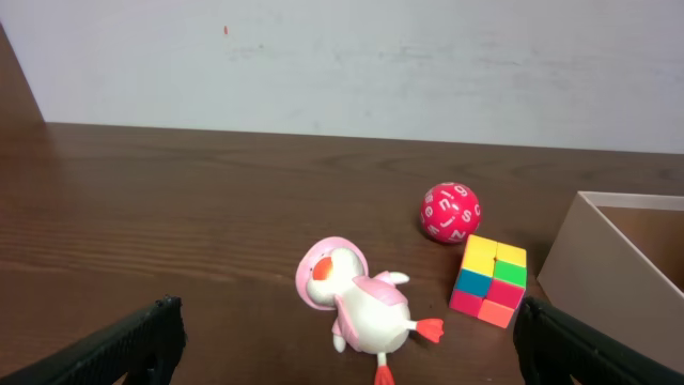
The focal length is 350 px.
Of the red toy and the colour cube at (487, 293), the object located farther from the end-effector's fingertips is the red toy.
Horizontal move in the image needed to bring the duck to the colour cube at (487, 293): right.
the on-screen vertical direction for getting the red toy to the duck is down
